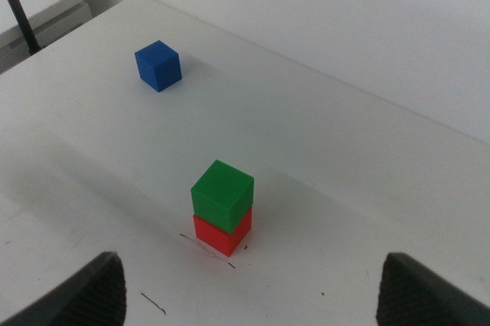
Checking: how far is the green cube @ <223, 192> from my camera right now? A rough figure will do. 44 cm.
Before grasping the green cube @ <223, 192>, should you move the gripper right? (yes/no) No.
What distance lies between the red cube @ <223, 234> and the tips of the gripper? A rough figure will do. 36 cm.
